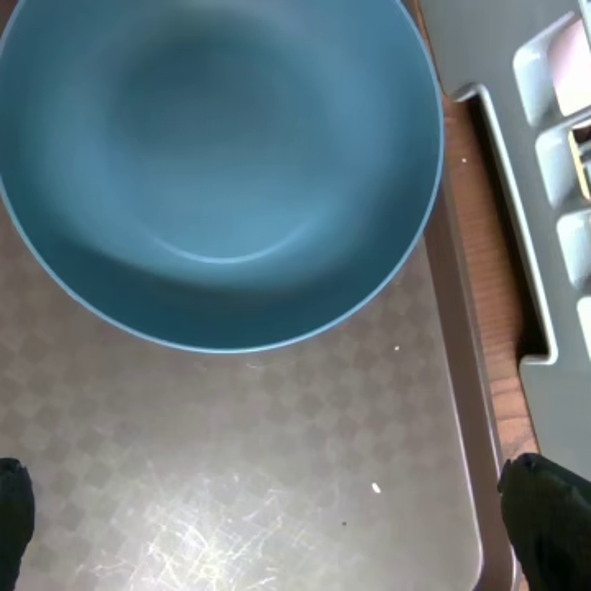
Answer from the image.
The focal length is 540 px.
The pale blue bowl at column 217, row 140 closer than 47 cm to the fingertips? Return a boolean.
true
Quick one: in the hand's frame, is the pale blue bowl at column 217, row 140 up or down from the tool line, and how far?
For the arm to point straight at the pale blue bowl at column 217, row 140, its up/down shift in the gripper's own frame is 0.022 m up.
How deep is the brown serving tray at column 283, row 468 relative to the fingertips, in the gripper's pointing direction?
I'd say 0.147 m.
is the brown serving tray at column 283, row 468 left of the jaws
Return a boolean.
false
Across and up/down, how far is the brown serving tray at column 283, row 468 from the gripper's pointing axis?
Move 0.011 m to the right and 0.138 m down.
